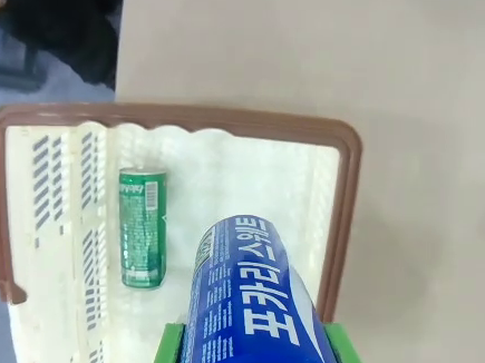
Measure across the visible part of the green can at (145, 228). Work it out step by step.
True span ≈ 4.7 cm
Endpoints: (120, 228), (165, 228)
Apparent span = 165 - 120 = 45 px
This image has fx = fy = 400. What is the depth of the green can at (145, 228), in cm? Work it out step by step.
Depth = focal length · true span / apparent span = 400 · 4.7 / 45 = 41.8 cm
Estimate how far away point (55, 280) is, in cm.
35.6
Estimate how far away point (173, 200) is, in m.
0.452
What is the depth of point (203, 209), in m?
0.449
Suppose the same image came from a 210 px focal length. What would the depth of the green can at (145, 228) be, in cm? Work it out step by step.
Depth = focal length · true span / apparent span = 210 · 4.7 / 45 = 21.9 cm
